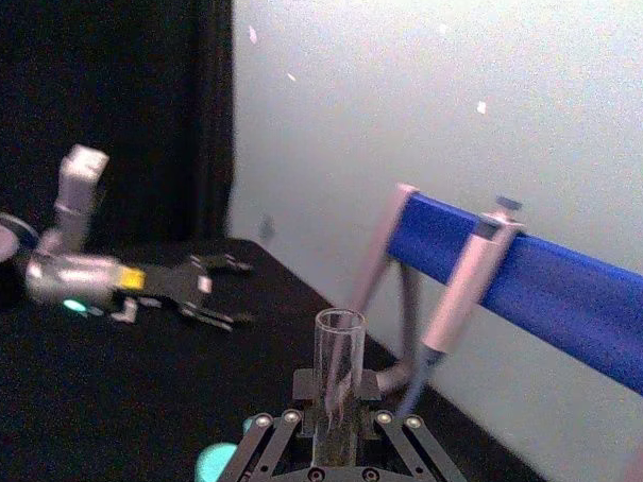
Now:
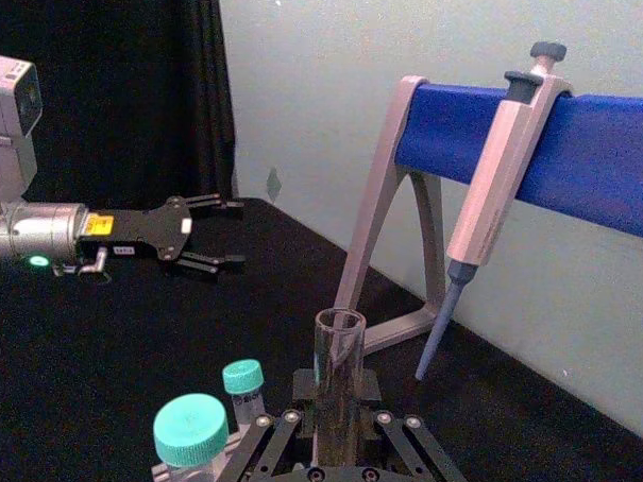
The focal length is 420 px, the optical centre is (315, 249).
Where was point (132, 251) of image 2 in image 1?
[158, 304]
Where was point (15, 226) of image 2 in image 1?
[60, 275]
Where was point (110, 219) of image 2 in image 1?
[141, 274]
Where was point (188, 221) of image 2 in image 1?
[206, 280]
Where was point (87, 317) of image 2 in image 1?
[95, 353]
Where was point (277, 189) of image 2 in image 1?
[271, 236]
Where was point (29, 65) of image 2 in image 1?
[106, 159]
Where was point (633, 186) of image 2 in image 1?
[562, 314]
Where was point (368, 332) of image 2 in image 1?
hidden
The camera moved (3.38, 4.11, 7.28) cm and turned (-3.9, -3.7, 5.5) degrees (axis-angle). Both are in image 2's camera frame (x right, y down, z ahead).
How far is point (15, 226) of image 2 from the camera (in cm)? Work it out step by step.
In image 1: (60, 275)
Lens distortion: small
With the camera's turn undone = (60, 275) rotated by (3.9, 3.7, -5.5) degrees = (99, 268)
Shift in x = 99 - 15 = 84 px
Pixels from centre = 99 - 315 = -216 px
Depth = (focal length * move right - pixels from centre * move ahead) / shift = (420 * 3.38 - (-216) * 7.28) / 84 = (1419.6 - (-1572.48)) / 84 = 2992.08 / 84 = 35.6 cm
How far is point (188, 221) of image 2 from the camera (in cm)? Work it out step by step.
In image 1: (206, 280)
Lens distortion: small
With the camera's turn undone = (206, 280) rotated by (3.9, 3.7, -5.5) degrees = (237, 260)
Shift in x = 237 - 188 = 49 px
Pixels from centre = 237 - 315 = -78 px
Depth = (focal length * move right - pixels from centre * move ahead) / shift = (420 * 3.38 - (-78) * 7.28) / 49 = (1419.6 - (-567.84)) / 49 = 1987.44 / 49 = 40.6 cm
